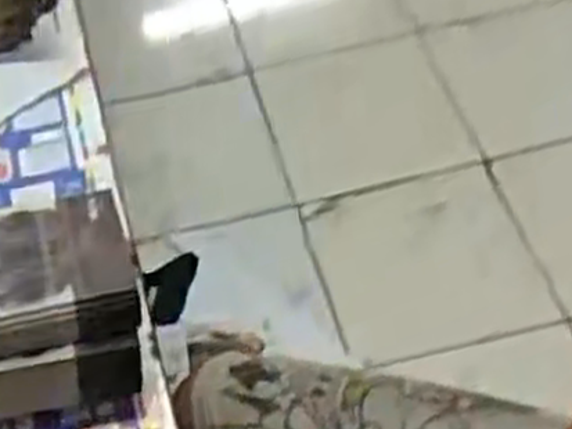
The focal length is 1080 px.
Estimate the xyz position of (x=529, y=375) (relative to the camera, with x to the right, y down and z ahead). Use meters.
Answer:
(0.330, 0.220, 1.498)

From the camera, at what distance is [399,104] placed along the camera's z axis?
1715mm

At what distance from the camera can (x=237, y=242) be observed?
1.597 m

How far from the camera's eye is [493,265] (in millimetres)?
1586

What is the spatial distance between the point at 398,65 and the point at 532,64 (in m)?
0.216

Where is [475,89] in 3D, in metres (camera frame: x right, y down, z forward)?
(0.301, -0.200, 1.753)

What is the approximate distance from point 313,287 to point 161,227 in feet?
0.833

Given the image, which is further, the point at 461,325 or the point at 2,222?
the point at 461,325

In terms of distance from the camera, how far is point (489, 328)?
1.529 m

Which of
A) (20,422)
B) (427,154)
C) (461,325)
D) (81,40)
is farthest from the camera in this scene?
(427,154)

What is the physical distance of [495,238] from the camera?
161.0 centimetres

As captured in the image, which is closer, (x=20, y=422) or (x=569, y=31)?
(x=20, y=422)

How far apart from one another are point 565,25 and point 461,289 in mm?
547

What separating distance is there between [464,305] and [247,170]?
390 millimetres

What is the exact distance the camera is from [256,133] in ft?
5.602

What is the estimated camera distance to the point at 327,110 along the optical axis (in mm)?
1707

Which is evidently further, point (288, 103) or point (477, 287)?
point (288, 103)

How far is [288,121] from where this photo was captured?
1.694m

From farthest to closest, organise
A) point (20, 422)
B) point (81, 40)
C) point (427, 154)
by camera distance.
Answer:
point (427, 154)
point (81, 40)
point (20, 422)

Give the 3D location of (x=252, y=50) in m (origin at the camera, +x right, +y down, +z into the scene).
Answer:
(-0.056, -0.276, 1.816)

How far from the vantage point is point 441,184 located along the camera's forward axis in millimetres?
1664

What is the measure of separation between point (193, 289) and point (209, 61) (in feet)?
1.681

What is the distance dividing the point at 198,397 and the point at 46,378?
9.8cm
